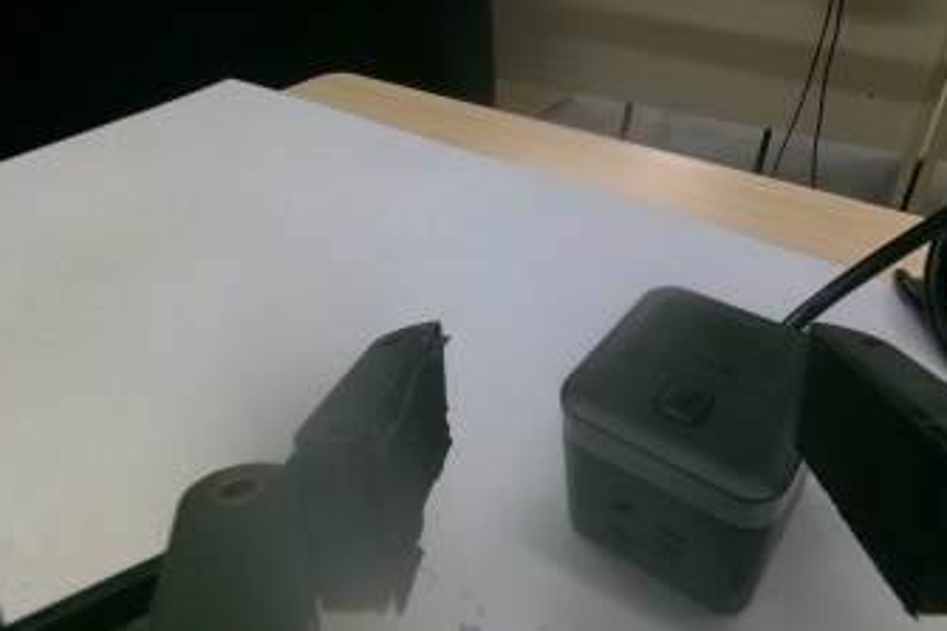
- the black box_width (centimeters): 6.0
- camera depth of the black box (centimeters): 15.2
